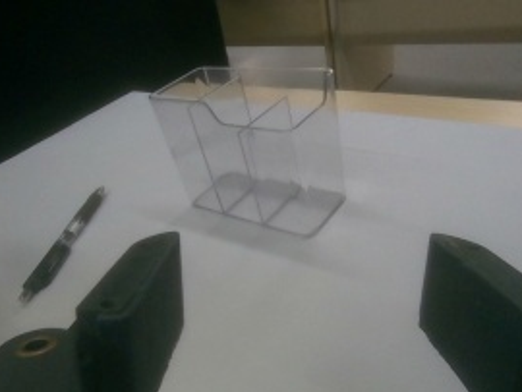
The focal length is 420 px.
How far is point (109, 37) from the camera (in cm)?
138.6
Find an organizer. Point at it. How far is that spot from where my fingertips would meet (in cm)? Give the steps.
Where the fingertips would meet: pixel (297, 256), depth ≈ 11.2 cm
Organizer: pixel (265, 165), depth ≈ 28.2 cm
Ahead = object depth - fingertip depth = 28.2 - 11.2 = 17.0 cm
Right of the fingertips ≈ -0.8 cm
Down from the fingertips ≈ -5.1 cm
Total distance = √(ahead² + right² + down²) = √(17.0² + (-0.8)² + (-5.1)²) = 17.8 cm
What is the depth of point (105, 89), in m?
1.410
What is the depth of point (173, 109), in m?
0.303
